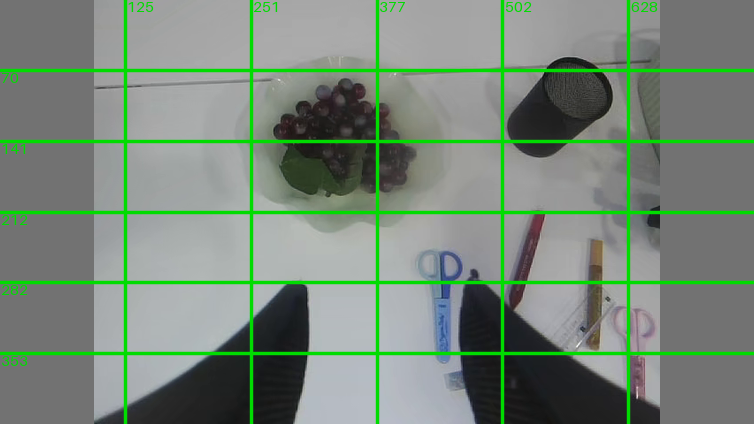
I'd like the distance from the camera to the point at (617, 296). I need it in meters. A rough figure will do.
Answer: Approximately 0.53 meters
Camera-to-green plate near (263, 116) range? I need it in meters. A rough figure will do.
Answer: Approximately 0.49 meters
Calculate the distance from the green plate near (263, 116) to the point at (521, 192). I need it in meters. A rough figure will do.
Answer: Approximately 0.33 meters
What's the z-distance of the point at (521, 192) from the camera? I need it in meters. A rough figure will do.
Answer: Approximately 0.56 meters
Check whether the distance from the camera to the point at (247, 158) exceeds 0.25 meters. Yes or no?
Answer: Yes
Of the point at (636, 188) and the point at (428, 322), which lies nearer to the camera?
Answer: The point at (428, 322)
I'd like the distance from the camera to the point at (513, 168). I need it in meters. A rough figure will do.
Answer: Approximately 0.57 meters
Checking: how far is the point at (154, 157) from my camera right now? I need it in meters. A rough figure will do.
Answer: Approximately 0.51 meters
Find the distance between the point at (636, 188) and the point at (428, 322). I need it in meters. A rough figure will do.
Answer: Approximately 0.33 meters
